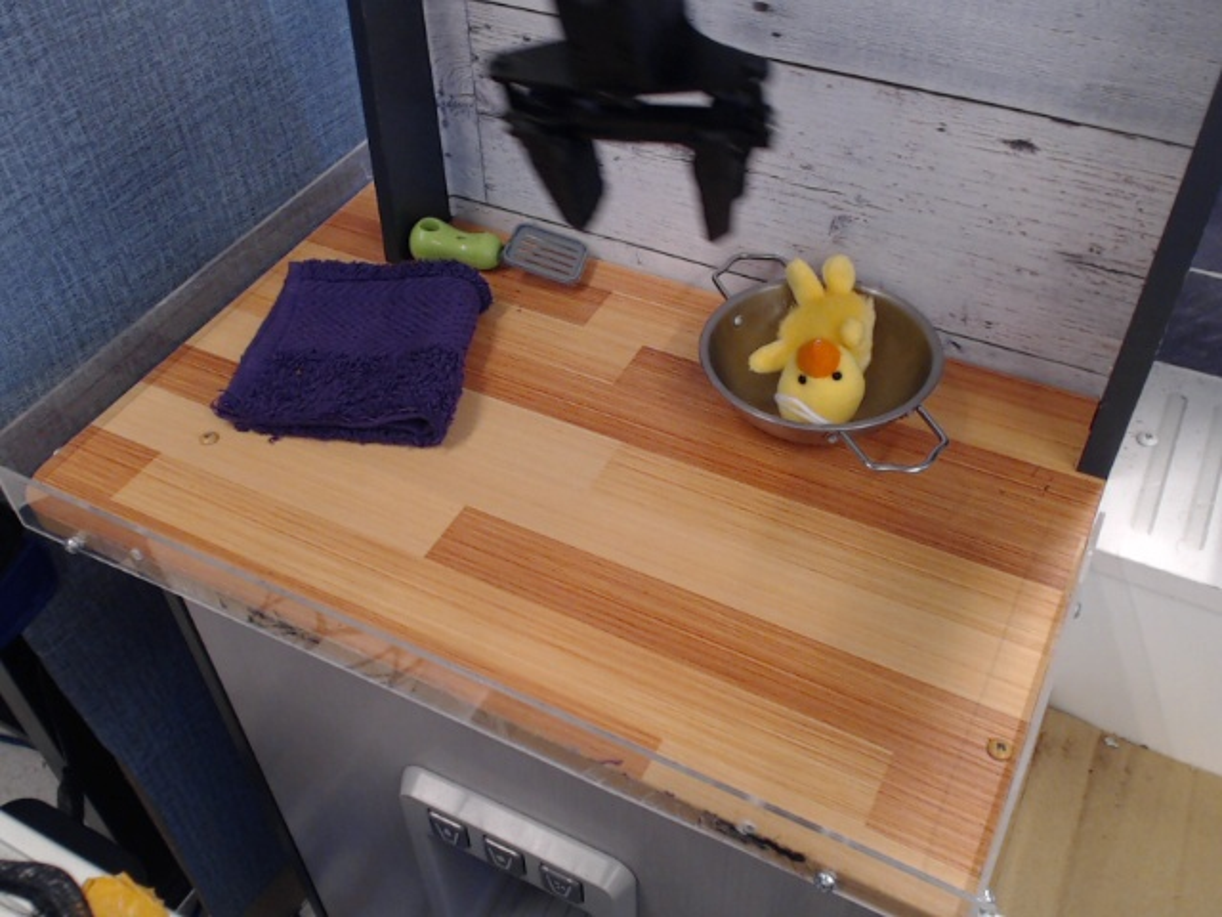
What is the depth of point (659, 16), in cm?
38.3
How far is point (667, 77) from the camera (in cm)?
38.7
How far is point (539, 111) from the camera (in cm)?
41.5
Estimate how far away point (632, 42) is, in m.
0.372
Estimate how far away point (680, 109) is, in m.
0.404
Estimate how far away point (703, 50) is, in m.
0.391
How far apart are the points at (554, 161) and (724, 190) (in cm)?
6.5
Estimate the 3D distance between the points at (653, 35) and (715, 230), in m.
0.075
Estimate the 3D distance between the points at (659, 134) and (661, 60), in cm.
2.7
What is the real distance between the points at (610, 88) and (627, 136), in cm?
2.7
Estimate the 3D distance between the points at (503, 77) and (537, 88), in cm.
1.4
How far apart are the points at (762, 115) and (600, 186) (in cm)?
8.8
